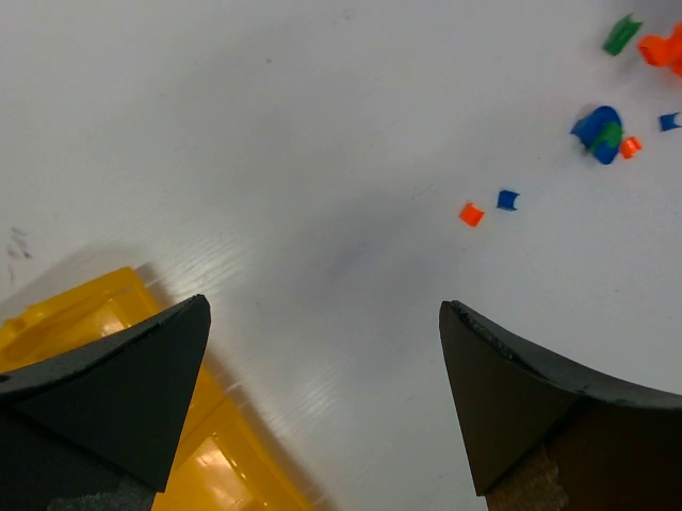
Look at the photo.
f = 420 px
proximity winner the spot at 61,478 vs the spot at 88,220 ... spot at 61,478
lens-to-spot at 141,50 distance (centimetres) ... 33
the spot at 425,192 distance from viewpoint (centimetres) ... 37
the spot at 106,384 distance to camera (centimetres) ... 9
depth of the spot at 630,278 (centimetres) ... 41
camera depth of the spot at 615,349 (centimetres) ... 41
